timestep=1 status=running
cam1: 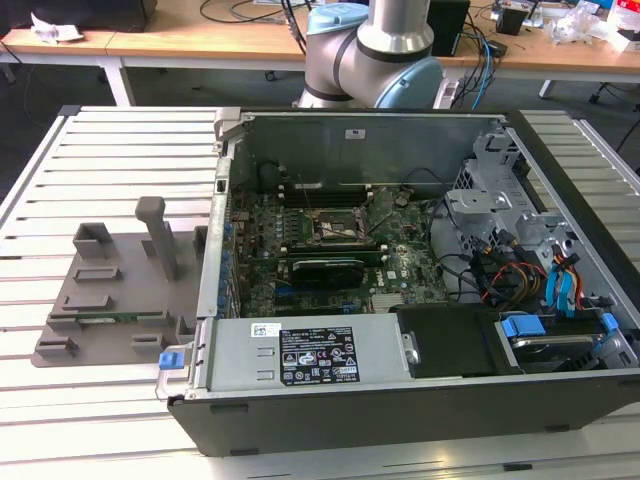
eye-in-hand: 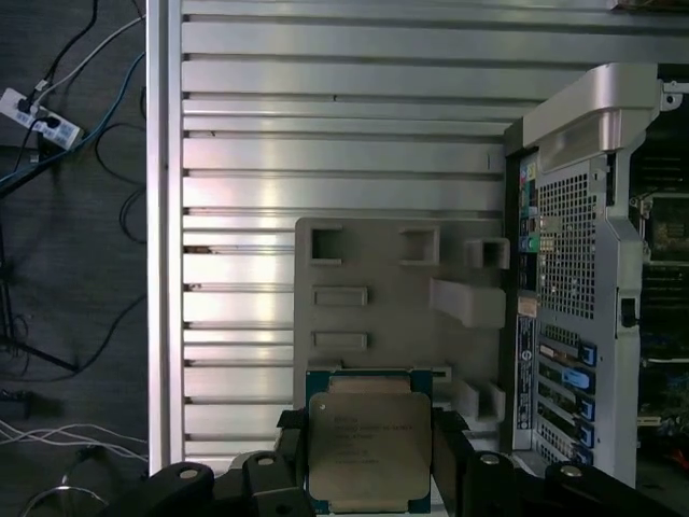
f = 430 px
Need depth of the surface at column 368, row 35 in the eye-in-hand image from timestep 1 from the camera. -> Roughly 17.3 in from the viewpoint.
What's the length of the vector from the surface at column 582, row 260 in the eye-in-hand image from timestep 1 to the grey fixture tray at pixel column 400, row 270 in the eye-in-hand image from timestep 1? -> That's roughly 6.8 in.
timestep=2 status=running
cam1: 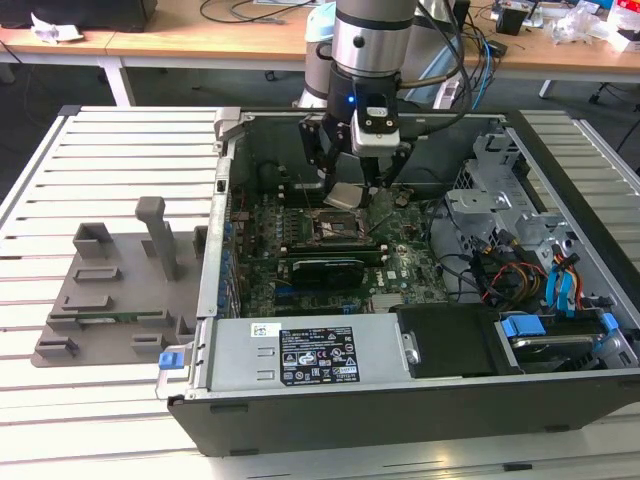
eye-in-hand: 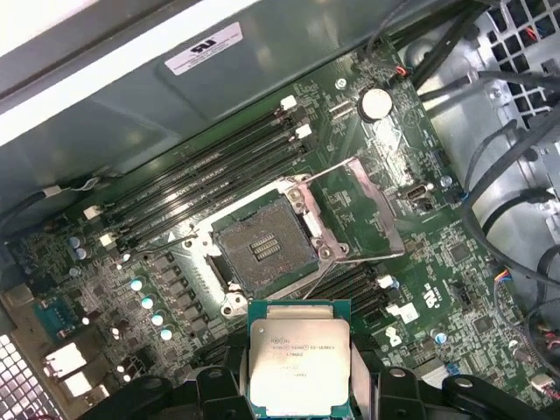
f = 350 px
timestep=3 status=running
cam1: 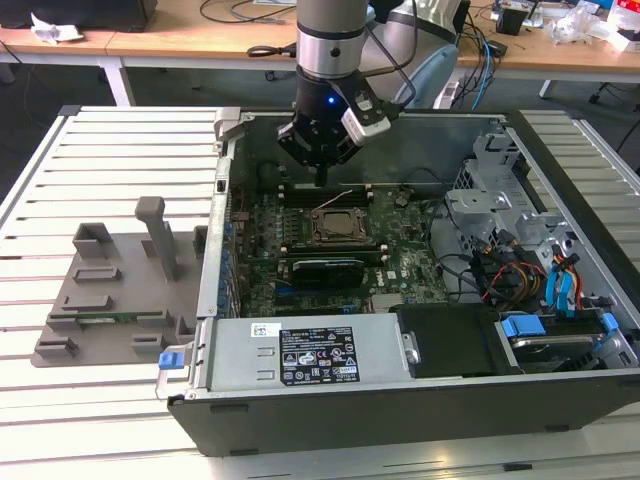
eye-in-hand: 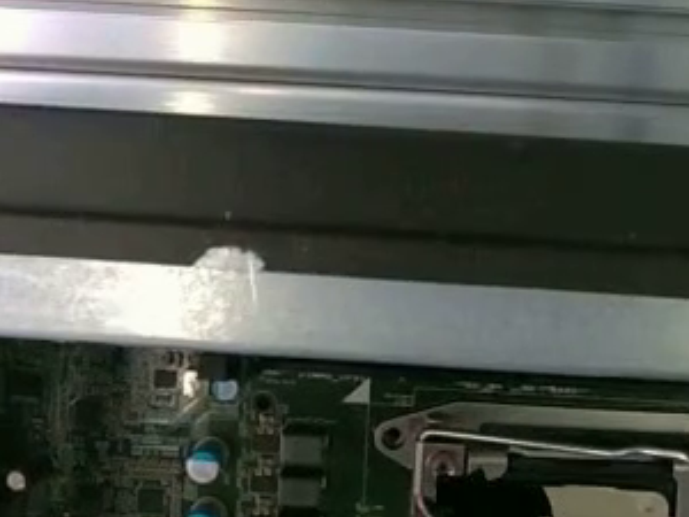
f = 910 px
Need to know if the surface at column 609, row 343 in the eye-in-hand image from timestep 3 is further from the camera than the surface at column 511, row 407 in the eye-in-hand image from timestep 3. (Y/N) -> N
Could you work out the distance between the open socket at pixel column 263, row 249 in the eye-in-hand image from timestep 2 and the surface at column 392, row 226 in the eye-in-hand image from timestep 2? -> 3.7 in
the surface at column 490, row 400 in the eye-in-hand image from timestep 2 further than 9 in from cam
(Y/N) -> N
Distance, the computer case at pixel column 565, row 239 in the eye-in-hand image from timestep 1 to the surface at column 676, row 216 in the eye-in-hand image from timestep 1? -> Somewhere around 7.4 in.
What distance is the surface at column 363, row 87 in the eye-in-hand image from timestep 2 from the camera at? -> Roughly 9.3 in from the viewpoint.
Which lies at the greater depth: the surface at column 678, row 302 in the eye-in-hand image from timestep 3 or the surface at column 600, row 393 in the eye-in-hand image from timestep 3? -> The surface at column 600, row 393 in the eye-in-hand image from timestep 3 is the farther one.
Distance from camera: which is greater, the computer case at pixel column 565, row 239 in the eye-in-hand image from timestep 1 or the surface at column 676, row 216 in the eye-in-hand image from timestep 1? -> The surface at column 676, row 216 in the eye-in-hand image from timestep 1 is more distant.
